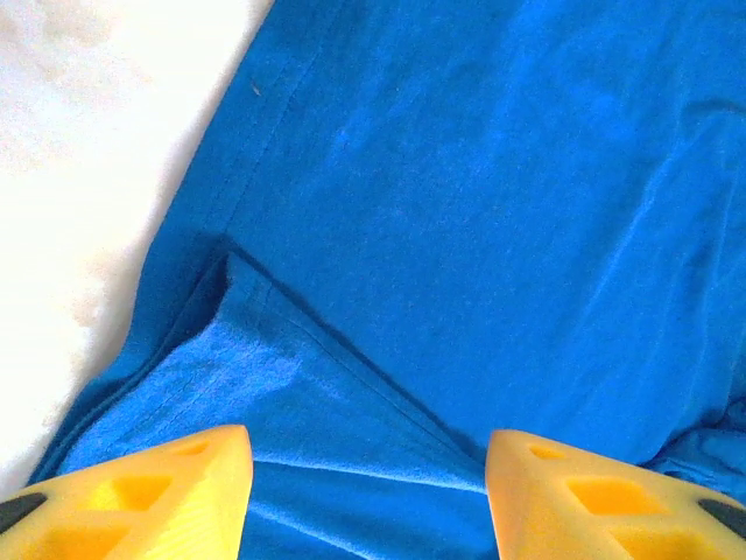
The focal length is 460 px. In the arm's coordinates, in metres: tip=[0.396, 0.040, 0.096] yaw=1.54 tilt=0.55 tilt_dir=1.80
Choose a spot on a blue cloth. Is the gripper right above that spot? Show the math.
Blue cloth: pixel (455, 222)
Going straight down, the gripper lands at: (262, 331)
Offset right in the image ~ 0.084 m
Offset up in the image ~ 0.028 m
Image right, in the arm's axes = (cos(yaw), sin(yaw)) = (cos(1.54), sin(1.54)) = (0.031, 1.000)
Image up, in the arm's axes = (-sin(yaw), cos(yaw)) = (-1.000, 0.031)
Move = offset right * image right + offset up * image up = 0.084 * (0.031, 1.000) + 0.028 * (-1.000, 0.031) = (-0.025, 0.085) m
Target = tip + move = (0.396, 0.040) + (-0.025, 0.085) = (0.371, 0.125) m
Length of the move = sqrt((-0.025)**2 + 0.085**2) = 0.089 m
Lined up (within 0.02 m)? 0.089 >= 0.02, so no
